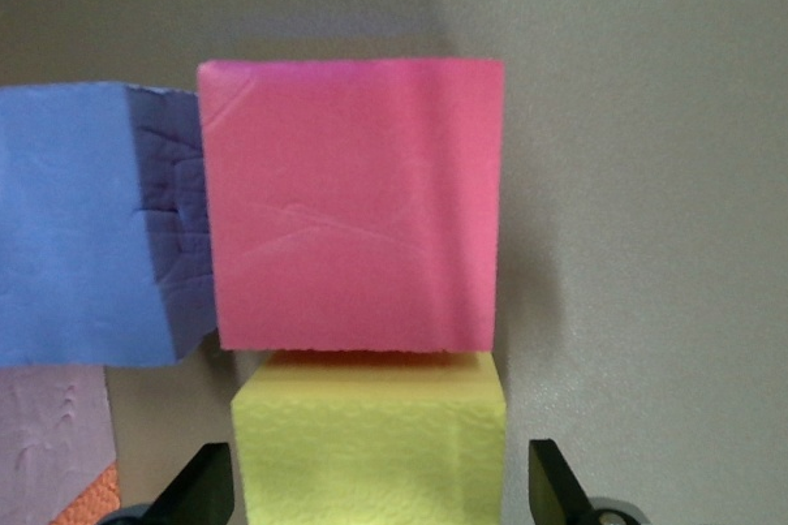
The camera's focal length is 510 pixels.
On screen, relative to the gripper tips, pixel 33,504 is lower.
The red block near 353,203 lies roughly 10 cm from the fingertips.
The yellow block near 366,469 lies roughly 6 cm from the fingertips.
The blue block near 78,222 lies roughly 11 cm from the fingertips.
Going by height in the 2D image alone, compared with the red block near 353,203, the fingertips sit lower.
